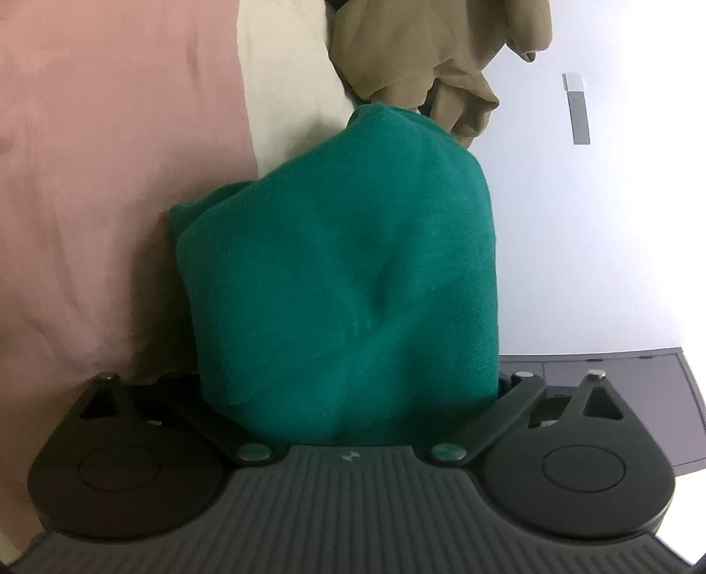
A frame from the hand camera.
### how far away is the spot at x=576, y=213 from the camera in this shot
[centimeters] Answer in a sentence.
The camera sees the spot at x=576, y=213 at a depth of 144.2 centimeters.

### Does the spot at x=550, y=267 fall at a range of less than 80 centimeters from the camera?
no

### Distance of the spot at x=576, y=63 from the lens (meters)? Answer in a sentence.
The distance from the camera to the spot at x=576, y=63 is 1.069 meters.

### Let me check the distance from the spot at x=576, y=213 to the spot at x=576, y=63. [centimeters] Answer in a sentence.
The segment joining the spot at x=576, y=213 and the spot at x=576, y=63 has a length of 80.0 centimeters.

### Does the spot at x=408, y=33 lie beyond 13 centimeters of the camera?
yes

